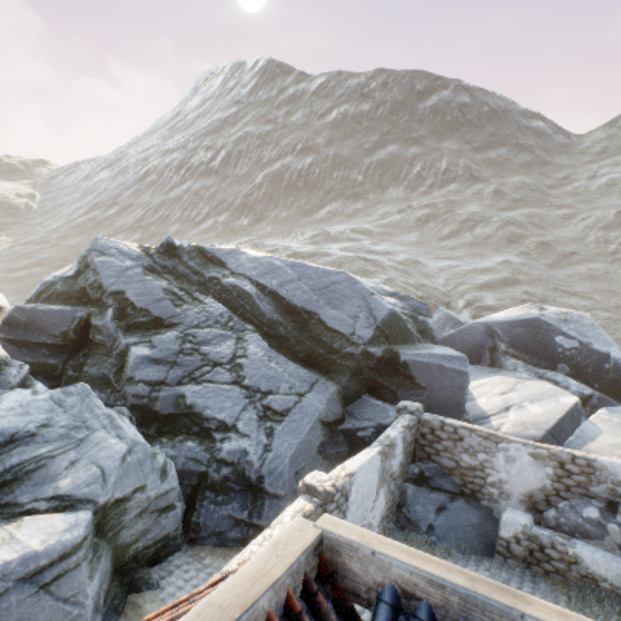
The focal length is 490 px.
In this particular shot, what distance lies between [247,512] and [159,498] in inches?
100

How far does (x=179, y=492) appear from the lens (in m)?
11.6

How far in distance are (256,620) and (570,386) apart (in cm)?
2012

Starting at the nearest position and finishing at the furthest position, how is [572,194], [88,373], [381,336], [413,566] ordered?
[413,566]
[88,373]
[381,336]
[572,194]

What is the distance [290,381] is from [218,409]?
8.09ft

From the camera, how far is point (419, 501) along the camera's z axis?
45.7 feet

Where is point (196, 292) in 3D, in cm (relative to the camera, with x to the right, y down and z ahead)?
(-424, -66, 1778)

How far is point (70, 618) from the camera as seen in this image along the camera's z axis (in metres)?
7.95

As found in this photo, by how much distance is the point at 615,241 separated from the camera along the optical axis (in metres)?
58.2

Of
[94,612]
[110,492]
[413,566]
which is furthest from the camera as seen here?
[110,492]

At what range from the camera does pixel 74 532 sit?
27.5ft

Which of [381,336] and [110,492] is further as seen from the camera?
[381,336]

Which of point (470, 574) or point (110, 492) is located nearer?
point (470, 574)

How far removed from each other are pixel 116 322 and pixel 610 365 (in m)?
19.1

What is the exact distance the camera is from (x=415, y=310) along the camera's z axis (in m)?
21.5

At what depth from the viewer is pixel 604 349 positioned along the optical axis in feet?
68.9

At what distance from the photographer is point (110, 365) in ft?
50.2

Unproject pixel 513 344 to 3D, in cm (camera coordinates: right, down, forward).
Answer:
(878, 150, 2248)

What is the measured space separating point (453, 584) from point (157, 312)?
48.1 feet

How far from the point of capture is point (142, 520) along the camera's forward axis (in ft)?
34.4

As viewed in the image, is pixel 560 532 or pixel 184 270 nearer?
pixel 560 532

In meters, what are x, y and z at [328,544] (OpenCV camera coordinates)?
(0.09, 1.35, 2.86)

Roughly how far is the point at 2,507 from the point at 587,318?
23382 mm
